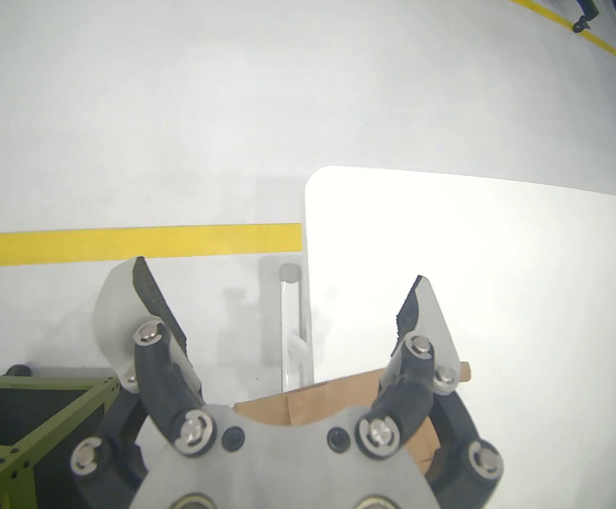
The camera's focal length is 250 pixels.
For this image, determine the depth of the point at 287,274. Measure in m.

approx. 0.814 meters

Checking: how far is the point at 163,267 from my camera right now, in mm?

approx. 734 millimeters

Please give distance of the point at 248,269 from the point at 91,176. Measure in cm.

approx. 57.2 centimeters

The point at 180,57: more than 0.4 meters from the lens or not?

yes

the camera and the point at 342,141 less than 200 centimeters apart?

yes

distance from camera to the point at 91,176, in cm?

approx. 70.5 centimeters

